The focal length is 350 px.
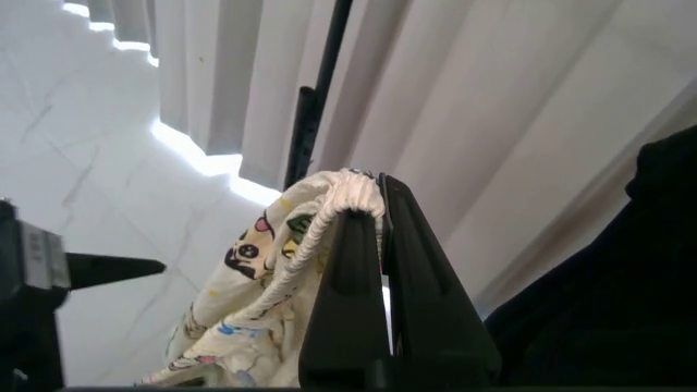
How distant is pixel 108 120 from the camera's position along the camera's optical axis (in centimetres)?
135.7

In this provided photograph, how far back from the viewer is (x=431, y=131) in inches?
36.02

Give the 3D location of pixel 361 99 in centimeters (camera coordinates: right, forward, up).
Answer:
(4.5, 101.0, 27.7)

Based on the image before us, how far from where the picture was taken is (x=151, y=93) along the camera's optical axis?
4.936ft

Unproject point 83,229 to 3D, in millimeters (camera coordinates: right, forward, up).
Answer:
(-795, 1053, -101)

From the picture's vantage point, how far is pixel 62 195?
1108 mm

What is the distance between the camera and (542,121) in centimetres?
74.9

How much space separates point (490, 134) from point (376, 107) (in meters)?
0.314

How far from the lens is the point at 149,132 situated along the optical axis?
1.363 meters

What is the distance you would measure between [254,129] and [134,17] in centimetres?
86.3

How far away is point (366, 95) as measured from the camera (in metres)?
0.997

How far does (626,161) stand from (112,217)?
53.94 inches

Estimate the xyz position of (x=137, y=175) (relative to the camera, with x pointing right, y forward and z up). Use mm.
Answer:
(-729, 1226, 71)

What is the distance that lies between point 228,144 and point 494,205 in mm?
984

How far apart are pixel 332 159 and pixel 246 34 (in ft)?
1.515

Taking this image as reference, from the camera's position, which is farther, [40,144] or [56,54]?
[56,54]

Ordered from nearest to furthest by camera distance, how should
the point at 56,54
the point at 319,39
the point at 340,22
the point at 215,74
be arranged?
the point at 340,22, the point at 319,39, the point at 215,74, the point at 56,54

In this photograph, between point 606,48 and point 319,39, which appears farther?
point 319,39

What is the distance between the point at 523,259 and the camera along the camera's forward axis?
94.3 cm

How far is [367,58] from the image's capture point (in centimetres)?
92.3

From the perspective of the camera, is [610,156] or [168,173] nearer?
[610,156]

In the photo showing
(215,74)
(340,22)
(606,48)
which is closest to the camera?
(340,22)

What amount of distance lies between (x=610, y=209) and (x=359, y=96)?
673 mm
